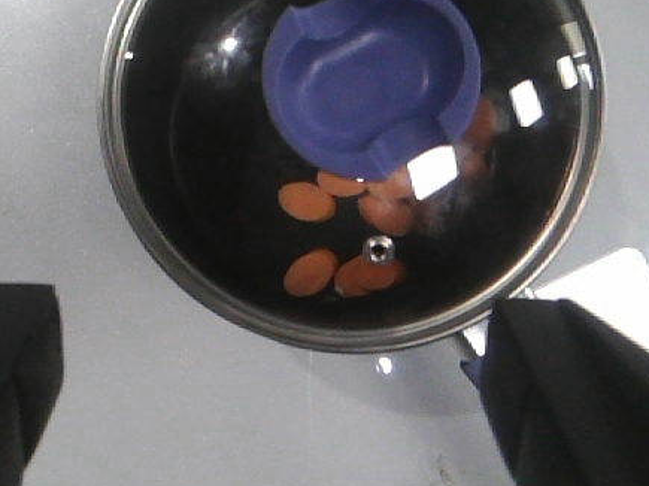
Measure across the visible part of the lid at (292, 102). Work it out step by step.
Physical size ~ 16.9 cm
Edge pixels: (103, 89), (599, 123)
Size in the image = sqrt((599 - 103)**2 + (123 - 89)**2) = 497 px
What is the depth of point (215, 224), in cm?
28.5
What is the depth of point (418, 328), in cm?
24.8
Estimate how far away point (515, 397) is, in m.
0.097
